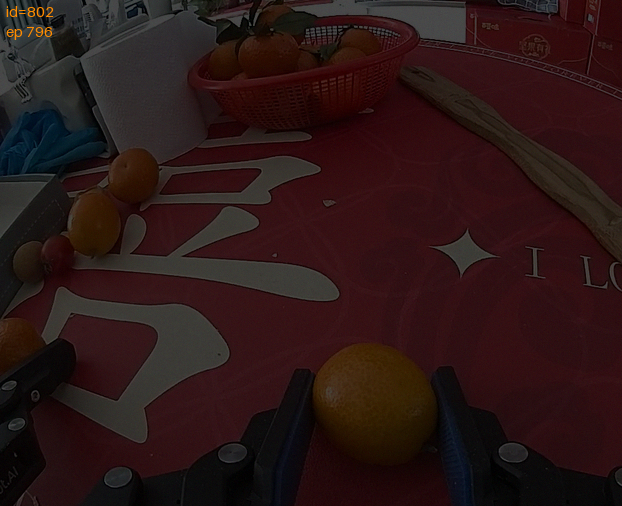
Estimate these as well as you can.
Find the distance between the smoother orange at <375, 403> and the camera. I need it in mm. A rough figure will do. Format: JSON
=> {"answer_mm": 92}
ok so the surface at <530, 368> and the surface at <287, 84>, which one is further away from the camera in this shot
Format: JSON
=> {"answer": "surface at <287, 84>"}
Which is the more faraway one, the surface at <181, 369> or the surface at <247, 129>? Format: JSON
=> {"answer": "surface at <247, 129>"}
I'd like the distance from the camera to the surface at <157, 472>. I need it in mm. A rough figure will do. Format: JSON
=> {"answer_mm": 118}
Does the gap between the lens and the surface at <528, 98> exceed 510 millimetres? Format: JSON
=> {"answer": false}
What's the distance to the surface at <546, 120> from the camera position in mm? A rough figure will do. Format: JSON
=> {"answer_mm": 228}
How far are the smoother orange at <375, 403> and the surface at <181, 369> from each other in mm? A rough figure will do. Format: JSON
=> {"answer_mm": 88}
